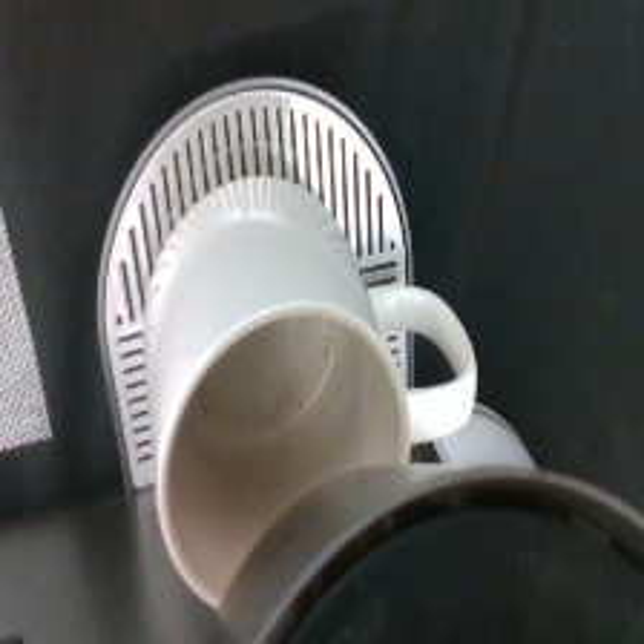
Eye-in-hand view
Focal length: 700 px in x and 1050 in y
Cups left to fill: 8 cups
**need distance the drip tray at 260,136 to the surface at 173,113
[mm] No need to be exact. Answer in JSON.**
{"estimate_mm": 42}

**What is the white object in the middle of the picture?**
It is a white mug.

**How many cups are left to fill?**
There are 8 cups left to fill.

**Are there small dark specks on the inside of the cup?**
Yes, there are.

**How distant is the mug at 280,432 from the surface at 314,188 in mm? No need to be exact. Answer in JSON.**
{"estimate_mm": 82}

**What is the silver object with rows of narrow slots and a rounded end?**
It is a drip tray.

